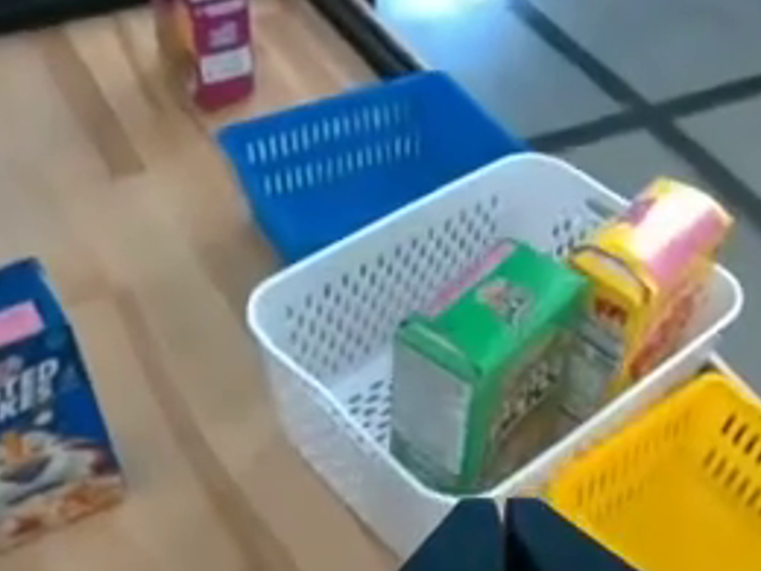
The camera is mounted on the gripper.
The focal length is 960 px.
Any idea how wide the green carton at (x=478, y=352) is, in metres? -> I'd put it at 0.10 m.
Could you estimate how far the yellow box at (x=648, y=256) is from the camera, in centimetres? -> It's about 38 cm away.
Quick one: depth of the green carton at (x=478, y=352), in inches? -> The green carton at (x=478, y=352) sits about 13 in away.
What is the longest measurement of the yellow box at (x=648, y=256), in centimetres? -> That's around 11 cm.
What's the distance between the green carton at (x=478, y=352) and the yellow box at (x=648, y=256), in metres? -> Around 0.09 m, point to point.
